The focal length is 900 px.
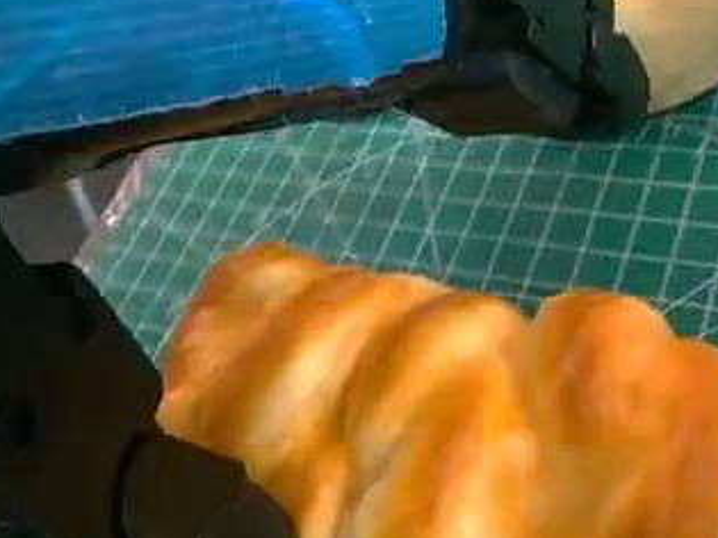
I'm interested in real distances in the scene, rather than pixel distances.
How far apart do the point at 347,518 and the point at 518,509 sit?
2.7cm

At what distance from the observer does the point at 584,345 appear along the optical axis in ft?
0.418

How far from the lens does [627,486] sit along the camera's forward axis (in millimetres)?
116

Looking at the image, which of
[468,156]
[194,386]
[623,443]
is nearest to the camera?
[623,443]

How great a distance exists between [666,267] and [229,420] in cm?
9.0

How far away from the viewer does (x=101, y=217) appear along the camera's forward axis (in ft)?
0.853

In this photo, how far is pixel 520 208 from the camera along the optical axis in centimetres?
19.8

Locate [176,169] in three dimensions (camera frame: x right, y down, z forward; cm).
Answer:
(-5.1, -2.8, 25.7)

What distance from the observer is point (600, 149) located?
19.8 cm

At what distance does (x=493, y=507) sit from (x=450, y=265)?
0.083 meters

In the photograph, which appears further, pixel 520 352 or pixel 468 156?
pixel 468 156

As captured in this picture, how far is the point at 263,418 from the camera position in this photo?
0.482ft

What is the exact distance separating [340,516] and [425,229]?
0.087 metres

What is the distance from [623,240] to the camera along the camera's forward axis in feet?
0.599

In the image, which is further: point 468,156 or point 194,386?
point 468,156

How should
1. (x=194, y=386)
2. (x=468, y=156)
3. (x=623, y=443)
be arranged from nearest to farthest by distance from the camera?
(x=623, y=443)
(x=194, y=386)
(x=468, y=156)

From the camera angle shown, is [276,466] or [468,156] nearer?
[276,466]

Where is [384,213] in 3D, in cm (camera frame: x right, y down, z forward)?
(0.6, -1.4, 21.5)

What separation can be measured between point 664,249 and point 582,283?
0.018m

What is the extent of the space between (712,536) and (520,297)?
0.081m

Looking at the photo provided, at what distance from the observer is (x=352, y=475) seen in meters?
0.137

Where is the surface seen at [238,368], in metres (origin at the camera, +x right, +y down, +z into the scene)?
(-0.020, 0.017, 0.154)

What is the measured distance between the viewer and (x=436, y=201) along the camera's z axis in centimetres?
21.0
